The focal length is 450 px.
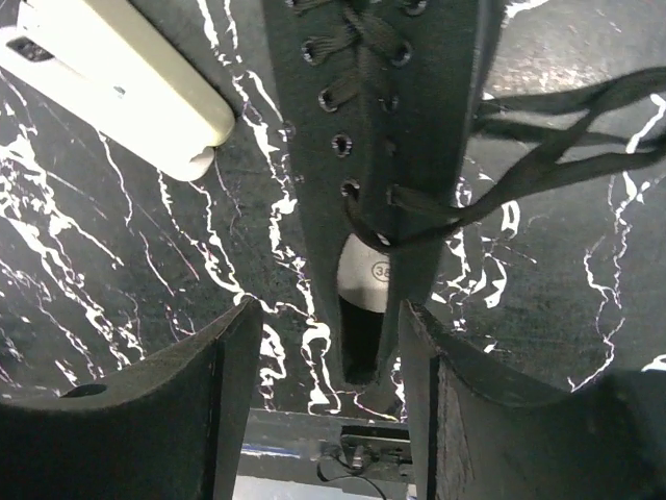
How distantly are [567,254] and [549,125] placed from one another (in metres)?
0.072

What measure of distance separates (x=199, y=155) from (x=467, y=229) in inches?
5.52

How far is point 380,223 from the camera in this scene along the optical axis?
17.2 centimetres

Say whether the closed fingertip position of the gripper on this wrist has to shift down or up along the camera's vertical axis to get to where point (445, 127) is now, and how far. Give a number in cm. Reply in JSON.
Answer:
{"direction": "up", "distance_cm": 6.5}

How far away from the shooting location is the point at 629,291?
0.234m

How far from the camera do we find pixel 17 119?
0.259 metres

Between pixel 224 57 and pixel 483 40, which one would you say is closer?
pixel 483 40

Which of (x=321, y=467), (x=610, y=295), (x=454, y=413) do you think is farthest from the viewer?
(x=321, y=467)

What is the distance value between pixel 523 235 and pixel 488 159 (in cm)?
4.8

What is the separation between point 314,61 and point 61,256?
0.848 ft

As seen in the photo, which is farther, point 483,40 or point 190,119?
point 190,119

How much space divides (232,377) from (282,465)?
38.0 cm

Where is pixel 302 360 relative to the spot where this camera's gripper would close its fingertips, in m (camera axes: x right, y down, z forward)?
(-0.021, 0.062, 0.183)

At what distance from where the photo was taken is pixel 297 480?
45.2cm

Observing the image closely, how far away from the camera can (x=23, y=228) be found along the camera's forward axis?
31.4 cm

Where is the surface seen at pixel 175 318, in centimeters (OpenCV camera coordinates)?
(-11.5, 5.0, 33.5)

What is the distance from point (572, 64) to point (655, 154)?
2.22 inches

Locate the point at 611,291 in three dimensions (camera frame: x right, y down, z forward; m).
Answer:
(0.150, 0.022, 0.235)

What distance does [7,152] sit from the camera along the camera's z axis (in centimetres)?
27.5

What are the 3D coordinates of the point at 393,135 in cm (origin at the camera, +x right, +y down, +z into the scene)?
(2.2, -4.0, 16.0)

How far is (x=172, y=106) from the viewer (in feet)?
0.655

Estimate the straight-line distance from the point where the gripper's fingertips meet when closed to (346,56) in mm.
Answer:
83

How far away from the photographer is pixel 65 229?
1.001 feet

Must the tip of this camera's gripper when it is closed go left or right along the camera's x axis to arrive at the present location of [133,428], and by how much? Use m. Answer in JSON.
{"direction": "left", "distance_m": 0.024}

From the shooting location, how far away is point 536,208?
0.715 feet

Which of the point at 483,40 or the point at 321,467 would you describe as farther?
the point at 321,467

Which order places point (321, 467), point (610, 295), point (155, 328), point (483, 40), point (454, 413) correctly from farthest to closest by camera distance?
point (321, 467) > point (155, 328) > point (610, 295) > point (483, 40) > point (454, 413)
